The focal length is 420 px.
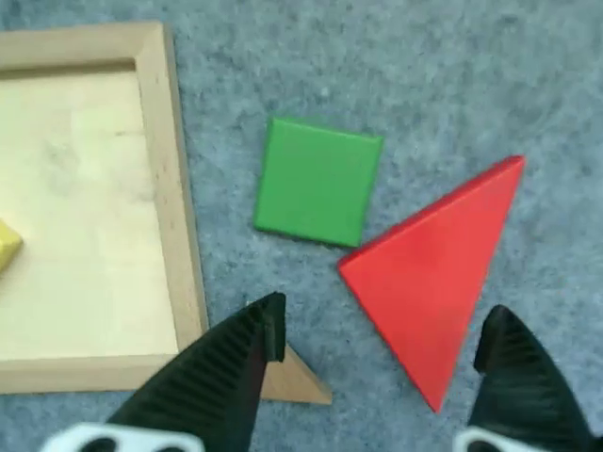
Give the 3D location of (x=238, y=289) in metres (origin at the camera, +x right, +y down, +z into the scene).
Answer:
(-0.027, 0.023, 0.154)

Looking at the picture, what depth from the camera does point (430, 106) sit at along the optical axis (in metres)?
0.137

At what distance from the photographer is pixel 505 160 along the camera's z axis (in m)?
0.139

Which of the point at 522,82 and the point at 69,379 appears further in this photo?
the point at 69,379

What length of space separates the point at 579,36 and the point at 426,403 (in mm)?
136

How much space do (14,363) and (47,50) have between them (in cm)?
11.3

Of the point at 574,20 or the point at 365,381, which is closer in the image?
the point at 574,20

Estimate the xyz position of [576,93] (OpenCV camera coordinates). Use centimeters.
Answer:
(8.3, -4.2, 13.5)

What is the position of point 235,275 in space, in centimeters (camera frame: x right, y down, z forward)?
(-2.8, 1.8, 15.2)

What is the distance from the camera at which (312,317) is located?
0.156m

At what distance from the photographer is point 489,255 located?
141 millimetres

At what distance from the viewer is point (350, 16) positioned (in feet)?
0.430

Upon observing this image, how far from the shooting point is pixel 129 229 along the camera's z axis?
0.479 feet

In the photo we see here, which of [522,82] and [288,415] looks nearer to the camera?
[522,82]

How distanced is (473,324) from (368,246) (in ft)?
0.163

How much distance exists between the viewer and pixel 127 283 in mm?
151

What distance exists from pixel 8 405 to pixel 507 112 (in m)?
0.216

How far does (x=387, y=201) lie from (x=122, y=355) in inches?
4.42

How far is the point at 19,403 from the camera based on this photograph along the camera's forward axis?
0.169 metres

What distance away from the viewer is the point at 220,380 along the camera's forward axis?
8.9 centimetres
